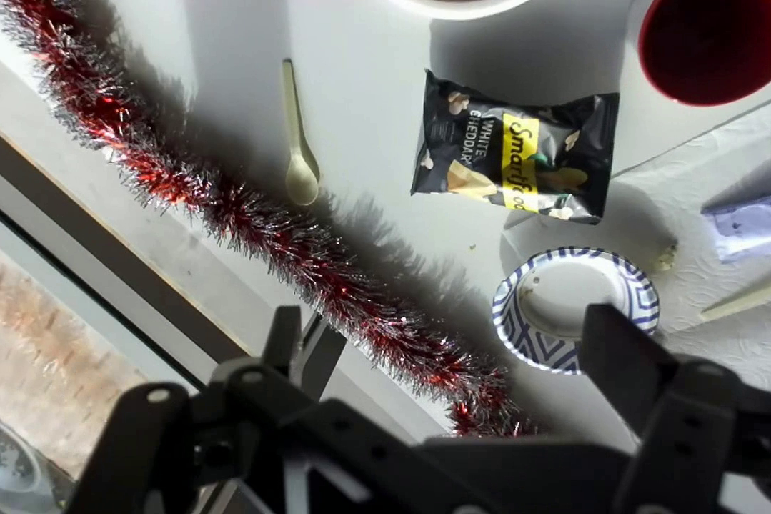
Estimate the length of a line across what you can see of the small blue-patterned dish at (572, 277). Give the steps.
Actual size ≈ 14.0 cm
Opposite edges: (504, 344), (638, 268)
Size in pixels = √((638 - 504)² + (344 - 268)²) = 154 px
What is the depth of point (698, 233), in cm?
47.3
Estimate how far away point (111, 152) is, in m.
0.578
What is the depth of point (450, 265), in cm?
56.2
